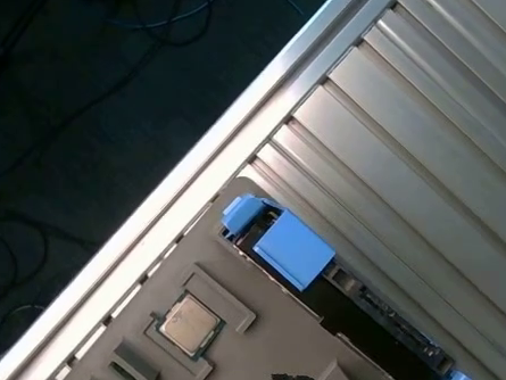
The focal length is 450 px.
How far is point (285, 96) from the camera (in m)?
0.333
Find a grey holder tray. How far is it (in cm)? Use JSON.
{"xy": [274, 341], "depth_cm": 32.4}
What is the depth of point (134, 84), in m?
1.137
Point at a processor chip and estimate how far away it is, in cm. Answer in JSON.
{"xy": [189, 324], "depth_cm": 31.4}
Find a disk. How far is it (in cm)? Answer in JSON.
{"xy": [371, 312], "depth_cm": 18.0}
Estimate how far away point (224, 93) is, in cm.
115.0
